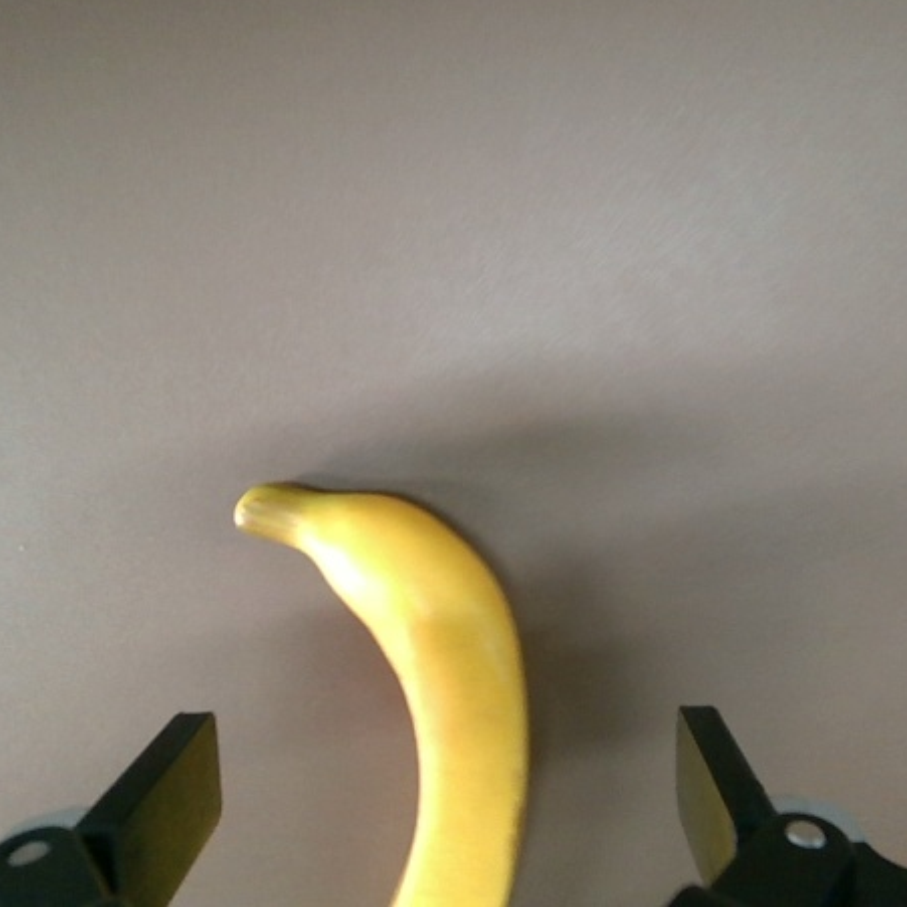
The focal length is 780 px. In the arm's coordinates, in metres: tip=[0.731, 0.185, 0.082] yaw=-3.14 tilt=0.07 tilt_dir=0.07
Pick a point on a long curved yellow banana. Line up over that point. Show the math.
Long curved yellow banana: at (411, 580)
Going straight down, the gripper lands at: (482, 621)
Offset right in the picture ≈ -0.021 m
Offset up in the picture ≈ 0.013 m
Picture right, in the arm's axes = (cos(yaw), sin(yaw)) = (cos(-3.14), sin(-3.14)) = (-1.000, -0.002)
Picture up, in the arm's axes = (-sin(yaw), cos(yaw)) = (0.002, -1.000)
Move = offset right × picture right + offset up × picture up = -0.021 × (-1.000, -0.002) + 0.013 × (0.002, -1.000) = (0.021, -0.013) m
Goal = tip + move = (0.731, 0.185) + (0.021, -0.013) = (0.752, 0.172) m
Length of the move = √(0.021² + (-0.013)²) = 0.025 m
Lined up already (within 0.02 m)? 0.025 ≥ 0.02, so no
